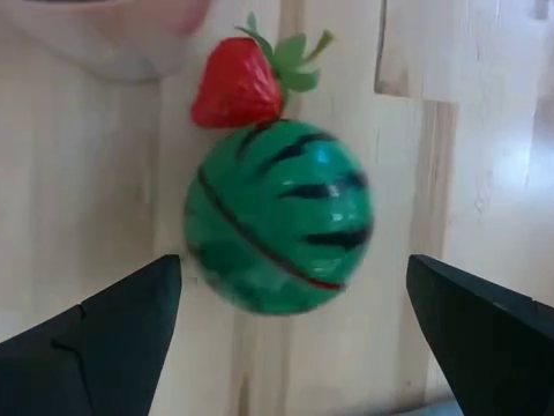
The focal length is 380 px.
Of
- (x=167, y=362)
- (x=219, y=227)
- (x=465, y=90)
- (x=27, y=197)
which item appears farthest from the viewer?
(x=465, y=90)

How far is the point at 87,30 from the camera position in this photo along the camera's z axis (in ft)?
0.436

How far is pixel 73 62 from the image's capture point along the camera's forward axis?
0.133m

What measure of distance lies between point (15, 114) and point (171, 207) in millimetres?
63

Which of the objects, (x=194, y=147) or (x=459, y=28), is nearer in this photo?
(x=194, y=147)

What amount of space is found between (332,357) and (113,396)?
0.125m

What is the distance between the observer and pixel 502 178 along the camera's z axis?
18.6 cm

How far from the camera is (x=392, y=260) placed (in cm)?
17.6

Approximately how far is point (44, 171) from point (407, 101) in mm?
151

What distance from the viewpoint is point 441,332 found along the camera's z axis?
92 mm

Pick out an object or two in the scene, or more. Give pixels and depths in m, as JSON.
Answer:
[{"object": "red strawberry", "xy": [238, 86], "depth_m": 0.124}, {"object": "striped green toy watermelon", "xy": [279, 217], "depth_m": 0.103}]

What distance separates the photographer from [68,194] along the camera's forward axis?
0.452 feet

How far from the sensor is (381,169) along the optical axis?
0.554ft

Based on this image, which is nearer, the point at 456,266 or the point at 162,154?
the point at 162,154

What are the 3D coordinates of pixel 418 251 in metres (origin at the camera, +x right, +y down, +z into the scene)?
(0.067, 0.020, 0.179)

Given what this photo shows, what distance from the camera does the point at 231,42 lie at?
124mm

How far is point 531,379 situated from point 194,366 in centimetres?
12.6

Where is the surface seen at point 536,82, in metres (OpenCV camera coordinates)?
(0.127, -0.061, 0.185)
